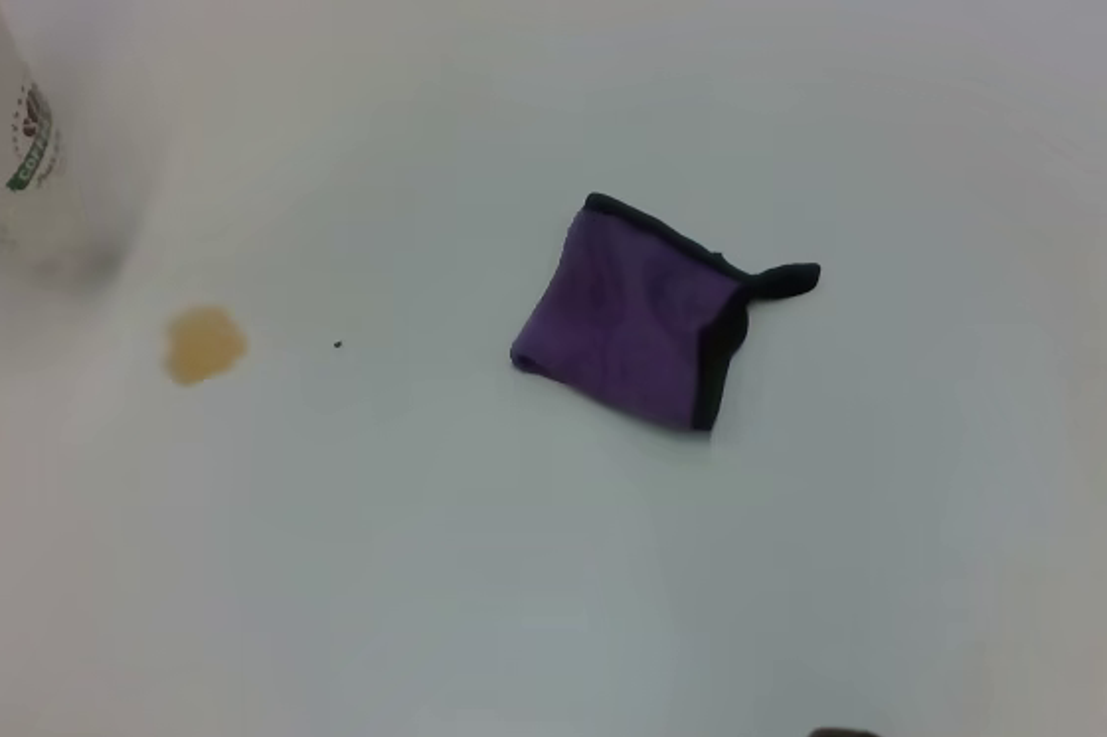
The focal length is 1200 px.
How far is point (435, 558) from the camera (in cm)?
53.9
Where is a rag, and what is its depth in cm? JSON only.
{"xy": [645, 336], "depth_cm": 59.2}
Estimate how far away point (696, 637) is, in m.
0.521
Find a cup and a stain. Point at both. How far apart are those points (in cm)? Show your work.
Cup: pixel (6, 151), depth ≈ 52.2 cm
Stain: pixel (204, 348), depth ≈ 59.5 cm
Offset in the image plane ≈ 9.9 cm
Depth offset = 59.5 - 52.2 = 7.3 cm
Total distance = sqrt(offset in the image plane^2 + depth offset^2) = sqrt(9.9^2 + 7.3^2) = 12.3 cm
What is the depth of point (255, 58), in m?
0.700
